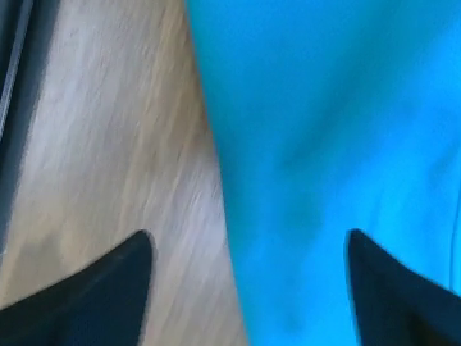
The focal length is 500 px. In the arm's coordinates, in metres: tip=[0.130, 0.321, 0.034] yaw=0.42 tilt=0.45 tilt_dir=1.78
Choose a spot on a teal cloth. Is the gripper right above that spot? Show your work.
Teal cloth: at (366, 57)
Going straight down, the gripper lands at: (242, 200)
Offset right in the image ≈ 0.040 m
Offset up in the image ≈ 0.048 m
Image right, in the arm's axes = (cos(yaw), sin(yaw)) = (cos(0.42), sin(0.42)) = (0.913, 0.408)
Image up, in the arm's axes = (-sin(yaw), cos(yaw)) = (-0.408, 0.913)
Move = offset right · image right + offset up · image up = 0.040 · (0.913, 0.408) + 0.048 · (-0.408, 0.913) = (0.017, 0.060) m
Target = tip + move = (0.130, 0.321) + (0.017, 0.060) = (0.147, 0.381) m
Distance to move = √(0.017² + 0.060²) = 0.062 m
Lined up (within 0.02 m)? 0.062 ≥ 0.02, so no
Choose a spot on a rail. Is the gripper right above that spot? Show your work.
Rail: at (16, 57)
Going straight down, the gripper lands at: (242, 200)
Offset right in the image ≈ -0.065 m
Offset up in the image ≈ 0.051 m
Image right, in the arm's axes = (cos(yaw), sin(yaw)) = (cos(0.42), sin(0.42)) = (0.913, 0.408)
Image up, in the arm's axes = (-sin(yaw), cos(yaw)) = (-0.408, 0.913)
Move = offset right · image right + offset up · image up = -0.065 · (0.913, 0.408) + 0.051 · (-0.408, 0.913) = (-0.080, 0.020) m
Target = tip + move = (0.130, 0.321) + (-0.080, 0.020) = (0.050, 0.341) m
Distance to move = √((-0.080)² + 0.020²) = 0.082 m
Lined up (within 0.02 m)? 0.082 ≥ 0.02, so no
